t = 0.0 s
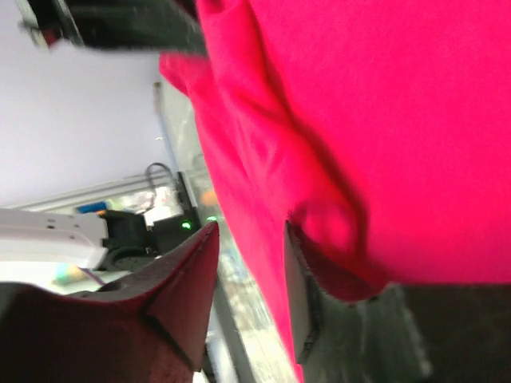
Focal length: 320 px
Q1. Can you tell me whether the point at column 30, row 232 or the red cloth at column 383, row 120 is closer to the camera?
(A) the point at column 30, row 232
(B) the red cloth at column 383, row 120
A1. B

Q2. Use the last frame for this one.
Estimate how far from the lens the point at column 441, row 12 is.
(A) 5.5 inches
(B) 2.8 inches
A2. B

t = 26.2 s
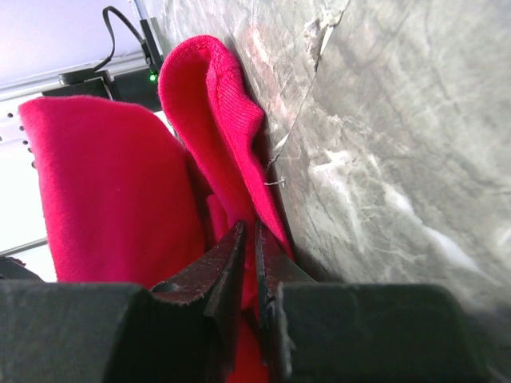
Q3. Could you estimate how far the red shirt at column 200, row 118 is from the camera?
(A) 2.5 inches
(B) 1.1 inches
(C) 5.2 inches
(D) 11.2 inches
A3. C

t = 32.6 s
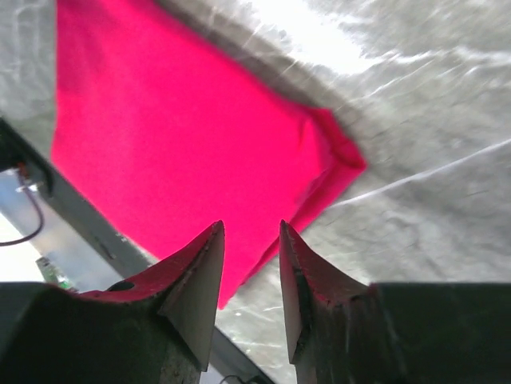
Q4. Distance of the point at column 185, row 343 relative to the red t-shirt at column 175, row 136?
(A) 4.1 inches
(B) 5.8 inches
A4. B

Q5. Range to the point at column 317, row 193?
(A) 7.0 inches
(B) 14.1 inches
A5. A

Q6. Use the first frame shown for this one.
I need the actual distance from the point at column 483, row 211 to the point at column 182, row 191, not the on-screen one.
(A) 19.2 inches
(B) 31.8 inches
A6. A

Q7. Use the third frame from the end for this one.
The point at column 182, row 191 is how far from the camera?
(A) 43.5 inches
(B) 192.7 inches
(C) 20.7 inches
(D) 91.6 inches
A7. C

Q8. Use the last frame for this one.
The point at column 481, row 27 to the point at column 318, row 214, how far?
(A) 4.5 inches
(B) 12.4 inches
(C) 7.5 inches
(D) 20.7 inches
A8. A

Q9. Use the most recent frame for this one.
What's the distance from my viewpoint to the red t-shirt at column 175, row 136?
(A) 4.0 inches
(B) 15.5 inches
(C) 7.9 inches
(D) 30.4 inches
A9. C

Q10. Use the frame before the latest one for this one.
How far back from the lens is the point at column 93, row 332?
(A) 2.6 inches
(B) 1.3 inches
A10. B

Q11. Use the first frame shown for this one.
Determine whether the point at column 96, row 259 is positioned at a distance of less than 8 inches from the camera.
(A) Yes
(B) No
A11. B

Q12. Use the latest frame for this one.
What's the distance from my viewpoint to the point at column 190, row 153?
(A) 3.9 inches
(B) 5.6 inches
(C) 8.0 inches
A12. C

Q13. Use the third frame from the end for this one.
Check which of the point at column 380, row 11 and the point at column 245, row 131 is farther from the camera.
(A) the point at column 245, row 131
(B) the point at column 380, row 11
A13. A

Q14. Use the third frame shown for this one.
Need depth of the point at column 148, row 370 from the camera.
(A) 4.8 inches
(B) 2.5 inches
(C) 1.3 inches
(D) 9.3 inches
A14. B

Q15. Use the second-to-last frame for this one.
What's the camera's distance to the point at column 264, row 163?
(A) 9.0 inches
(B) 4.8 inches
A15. B

